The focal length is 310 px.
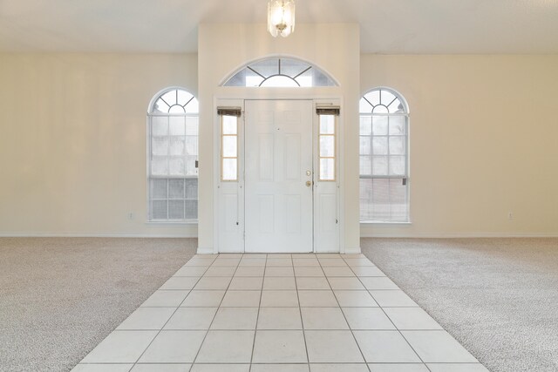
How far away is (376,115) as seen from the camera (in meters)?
5.43

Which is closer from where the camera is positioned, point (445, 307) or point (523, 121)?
point (445, 307)

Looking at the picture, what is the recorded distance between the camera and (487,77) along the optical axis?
17.5 feet

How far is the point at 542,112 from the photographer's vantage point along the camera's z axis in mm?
5336

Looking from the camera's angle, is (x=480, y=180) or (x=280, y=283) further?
(x=480, y=180)

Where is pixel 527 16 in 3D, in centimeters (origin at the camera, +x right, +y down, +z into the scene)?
(330, -226, 411)

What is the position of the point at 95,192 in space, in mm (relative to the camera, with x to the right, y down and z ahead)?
(-3174, 121, 5340)

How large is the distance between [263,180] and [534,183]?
4740 millimetres

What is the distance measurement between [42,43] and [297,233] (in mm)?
5065

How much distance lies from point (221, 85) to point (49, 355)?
3.47 m

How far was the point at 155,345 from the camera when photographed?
1882 mm

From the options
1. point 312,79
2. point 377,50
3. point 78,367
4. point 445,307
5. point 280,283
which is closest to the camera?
point 78,367

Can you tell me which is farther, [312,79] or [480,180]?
[480,180]

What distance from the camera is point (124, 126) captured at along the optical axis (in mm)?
5340

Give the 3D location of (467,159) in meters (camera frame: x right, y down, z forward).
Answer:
(3.25, -0.45, 5.31)

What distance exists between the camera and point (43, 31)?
4586 mm

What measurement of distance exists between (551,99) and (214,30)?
5.73 metres

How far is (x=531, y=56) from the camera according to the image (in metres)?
5.34

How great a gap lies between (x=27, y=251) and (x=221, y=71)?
3711mm

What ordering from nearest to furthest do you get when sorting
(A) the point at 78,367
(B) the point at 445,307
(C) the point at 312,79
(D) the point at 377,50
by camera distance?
(A) the point at 78,367
(B) the point at 445,307
(C) the point at 312,79
(D) the point at 377,50

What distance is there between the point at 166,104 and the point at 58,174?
86.2 inches

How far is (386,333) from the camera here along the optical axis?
204cm

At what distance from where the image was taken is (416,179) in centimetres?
532
